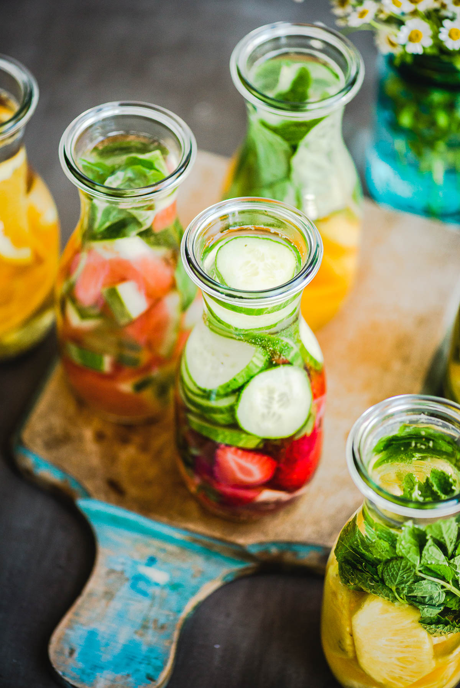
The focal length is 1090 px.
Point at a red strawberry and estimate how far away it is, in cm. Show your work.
Position in the image: (298, 462)
Endpoints: (280, 489), (321, 429)
Size in pixels = √((321 - 280)² + (489 - 429)²) = 73 px
True size ≈ 3.2 cm
Depth = focal length × true size / size in pixels = 1090 × 3.2 / 73 = 47.8 cm
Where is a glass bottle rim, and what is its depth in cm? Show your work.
Position in the image: (273, 214)
Endpoints: (181, 250), (321, 250)
Size in pixels = 321 - 181 = 140 px
True size ≈ 5.7 cm
Depth = focal length × true size / size in pixels = 1090 × 5.7 / 140 = 44.4 cm
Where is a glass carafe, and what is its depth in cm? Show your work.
Position in the image: (126, 259)
Endpoints: (120, 422), (129, 102)
Size in pixels = √((129 - 120)² + (422 - 102)²) = 320 px
True size ≈ 14.7 cm
Depth = focal length × true size / size in pixels = 1090 × 14.7 / 320 = 50.1 cm
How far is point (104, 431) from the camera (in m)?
0.558
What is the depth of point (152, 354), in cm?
51.9
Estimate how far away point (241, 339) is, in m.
0.446
